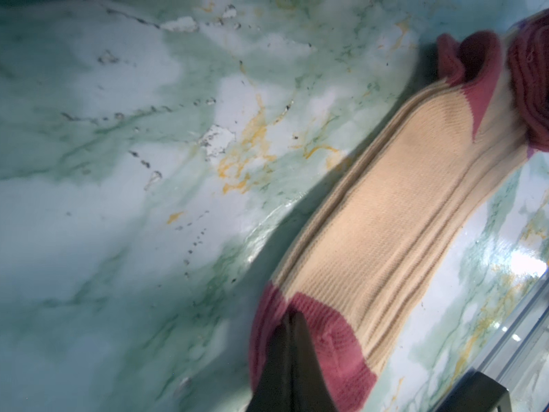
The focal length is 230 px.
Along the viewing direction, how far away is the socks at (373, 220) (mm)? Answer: Its depth is about 110 millimetres.
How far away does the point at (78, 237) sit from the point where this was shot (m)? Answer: Depth: 0.073 metres.
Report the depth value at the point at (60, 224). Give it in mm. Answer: The point at (60, 224) sits about 71 millimetres away.
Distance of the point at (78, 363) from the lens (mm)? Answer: I'd estimate 78 millimetres.
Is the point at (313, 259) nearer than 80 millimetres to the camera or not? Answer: nope
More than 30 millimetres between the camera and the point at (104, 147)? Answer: yep
